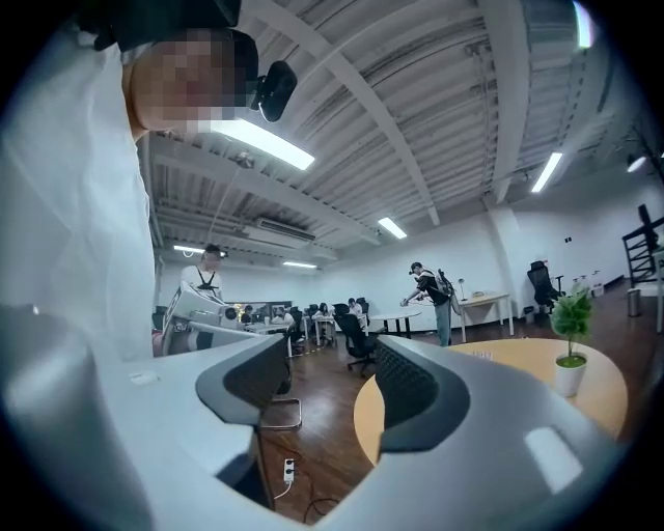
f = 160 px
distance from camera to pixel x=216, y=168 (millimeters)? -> 1548
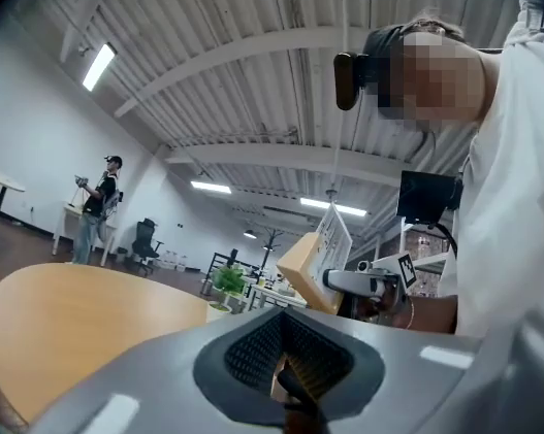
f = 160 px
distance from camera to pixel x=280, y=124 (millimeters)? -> 2256
